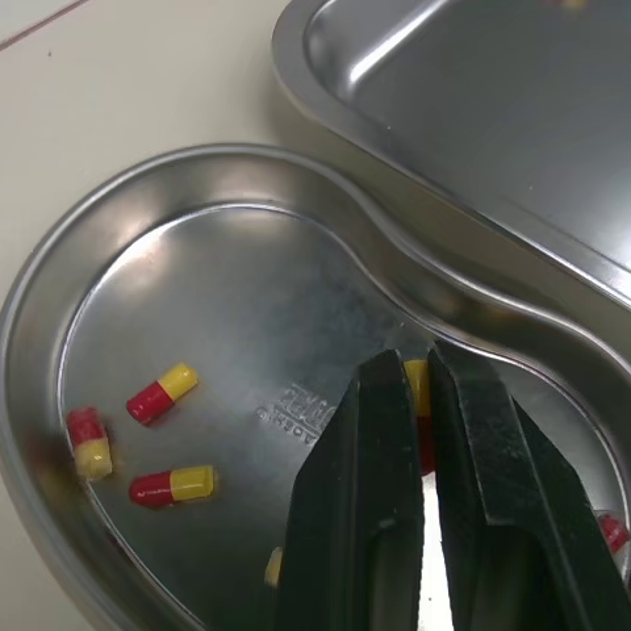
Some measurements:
**Nearer to camera: the tray at 242,263, or the red-yellow capsule at 93,460?**
red-yellow capsule

**Can u tell how long the red-yellow capsule at 93,460 is
Use cm.**
1.8

